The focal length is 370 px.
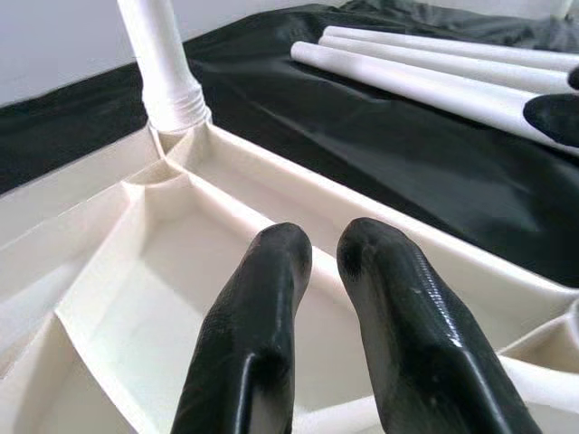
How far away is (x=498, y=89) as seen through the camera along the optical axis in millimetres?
359

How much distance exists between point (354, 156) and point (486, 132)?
130 millimetres

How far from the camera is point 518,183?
294 mm

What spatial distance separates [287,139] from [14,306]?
26.5 cm

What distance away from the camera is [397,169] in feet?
1.066

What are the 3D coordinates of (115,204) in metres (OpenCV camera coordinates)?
(-0.124, -0.007, 0.255)

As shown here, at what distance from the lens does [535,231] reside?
0.256 metres

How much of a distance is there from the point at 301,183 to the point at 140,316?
132mm

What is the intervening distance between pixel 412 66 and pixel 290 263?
1.396 ft

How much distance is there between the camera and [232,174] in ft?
1.004

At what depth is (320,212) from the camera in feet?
0.833

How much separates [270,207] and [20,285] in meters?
0.162

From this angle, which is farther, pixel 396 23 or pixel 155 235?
pixel 396 23

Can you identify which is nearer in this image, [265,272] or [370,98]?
[265,272]

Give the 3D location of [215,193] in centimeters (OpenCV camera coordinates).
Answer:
(-5.3, -1.5, 25.3)

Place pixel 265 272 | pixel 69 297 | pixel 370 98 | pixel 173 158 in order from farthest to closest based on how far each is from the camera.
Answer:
pixel 370 98
pixel 173 158
pixel 69 297
pixel 265 272

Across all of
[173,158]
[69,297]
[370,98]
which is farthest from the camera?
[370,98]

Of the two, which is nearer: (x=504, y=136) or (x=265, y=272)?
(x=265, y=272)

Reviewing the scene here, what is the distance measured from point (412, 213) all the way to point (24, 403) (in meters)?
0.256

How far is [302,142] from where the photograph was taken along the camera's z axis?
37.4 cm

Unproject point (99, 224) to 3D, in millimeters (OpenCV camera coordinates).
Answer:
(-133, 7, 251)

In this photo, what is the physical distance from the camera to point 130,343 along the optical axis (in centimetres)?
18.9

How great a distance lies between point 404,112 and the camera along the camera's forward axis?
39.6 centimetres
